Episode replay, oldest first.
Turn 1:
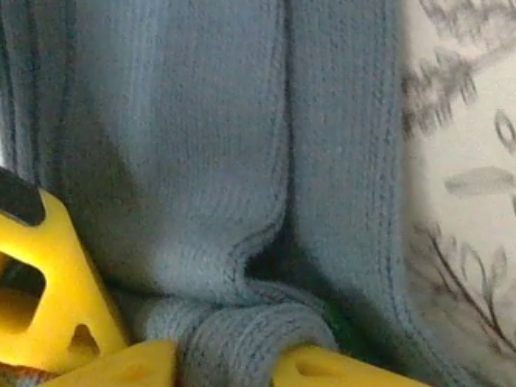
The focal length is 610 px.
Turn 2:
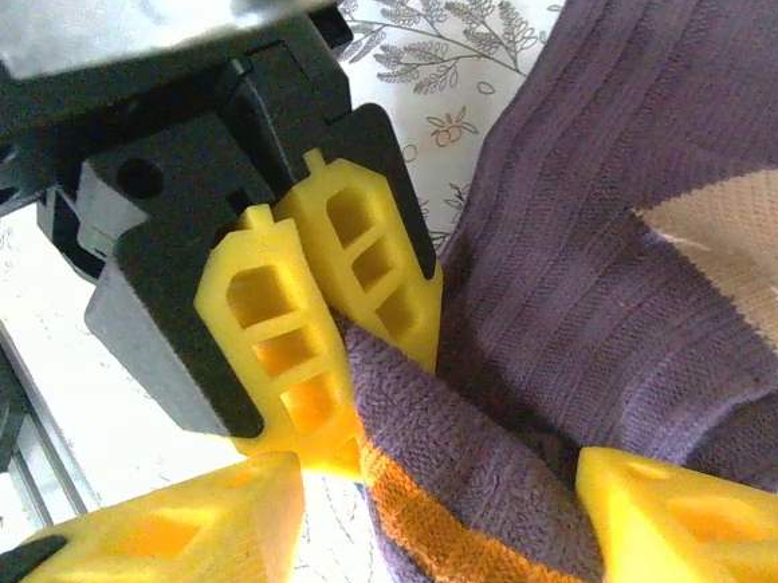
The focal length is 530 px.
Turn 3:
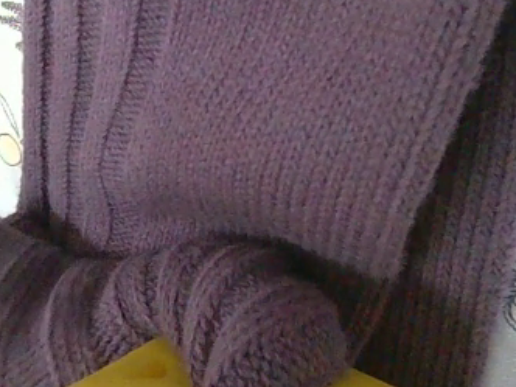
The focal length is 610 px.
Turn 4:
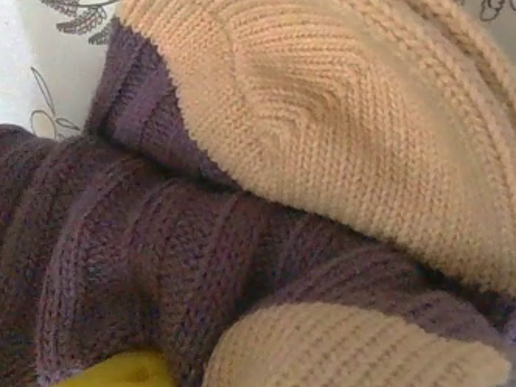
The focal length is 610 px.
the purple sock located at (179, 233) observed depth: 9.0 cm.
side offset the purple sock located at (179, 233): 0.6 cm left.
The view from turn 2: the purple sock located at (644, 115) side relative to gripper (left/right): Right.
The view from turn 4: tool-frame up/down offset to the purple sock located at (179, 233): 2.1 cm up.
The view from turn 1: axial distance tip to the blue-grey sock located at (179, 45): 3.3 cm.
